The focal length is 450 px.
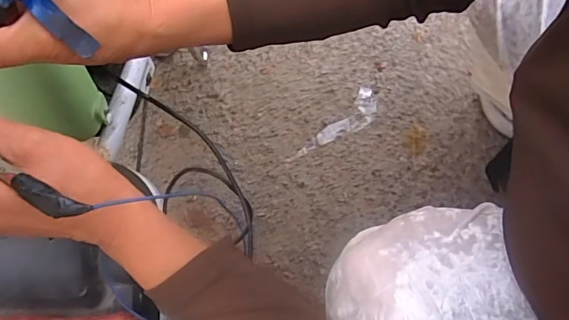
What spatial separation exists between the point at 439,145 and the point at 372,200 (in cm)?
15.2

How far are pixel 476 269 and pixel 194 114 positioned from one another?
0.559 metres

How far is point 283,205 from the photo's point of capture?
2.443ft

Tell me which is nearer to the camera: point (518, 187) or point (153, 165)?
point (518, 187)

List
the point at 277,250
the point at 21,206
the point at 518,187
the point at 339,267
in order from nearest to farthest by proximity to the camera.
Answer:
the point at 21,206 < the point at 518,187 < the point at 339,267 < the point at 277,250

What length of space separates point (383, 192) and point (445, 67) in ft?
0.863

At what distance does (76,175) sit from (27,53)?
0.077 metres

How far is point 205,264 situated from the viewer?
0.303 m

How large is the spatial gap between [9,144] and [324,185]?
1.786ft

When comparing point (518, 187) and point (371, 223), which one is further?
point (371, 223)

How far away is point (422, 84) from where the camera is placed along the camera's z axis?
796mm

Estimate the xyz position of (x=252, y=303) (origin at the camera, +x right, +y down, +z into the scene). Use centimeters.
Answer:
(-2.2, 9.7, 30.6)

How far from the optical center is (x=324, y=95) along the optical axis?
2.603ft

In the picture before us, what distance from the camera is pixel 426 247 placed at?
36.4 centimetres

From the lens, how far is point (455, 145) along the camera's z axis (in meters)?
0.768

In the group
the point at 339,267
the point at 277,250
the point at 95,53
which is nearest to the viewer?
the point at 95,53

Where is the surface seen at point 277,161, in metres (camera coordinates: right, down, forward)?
(-0.012, 0.003, 0.764)

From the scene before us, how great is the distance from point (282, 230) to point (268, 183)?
8.2 cm

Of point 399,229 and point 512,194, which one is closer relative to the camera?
point 512,194

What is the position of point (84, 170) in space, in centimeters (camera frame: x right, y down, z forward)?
(-12.4, 0.7, 27.9)

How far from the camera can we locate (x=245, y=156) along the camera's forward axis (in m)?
0.767

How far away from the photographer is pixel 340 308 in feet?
1.178

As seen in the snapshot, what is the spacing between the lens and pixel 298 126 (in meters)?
0.779
